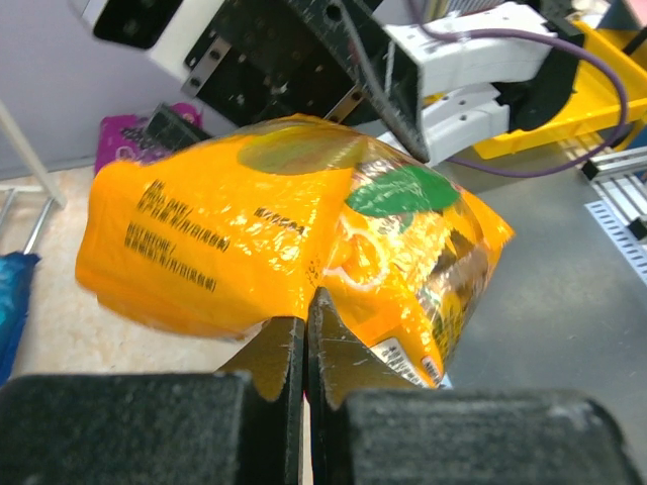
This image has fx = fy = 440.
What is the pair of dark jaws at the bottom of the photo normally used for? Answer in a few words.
Gripping and holding objects
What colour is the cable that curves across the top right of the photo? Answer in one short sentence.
The cable is purple.
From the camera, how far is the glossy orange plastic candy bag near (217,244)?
4.7 inches
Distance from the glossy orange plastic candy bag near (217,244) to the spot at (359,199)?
2.1 inches
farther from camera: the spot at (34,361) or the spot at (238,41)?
The spot at (34,361)
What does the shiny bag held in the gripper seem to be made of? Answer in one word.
Plastic
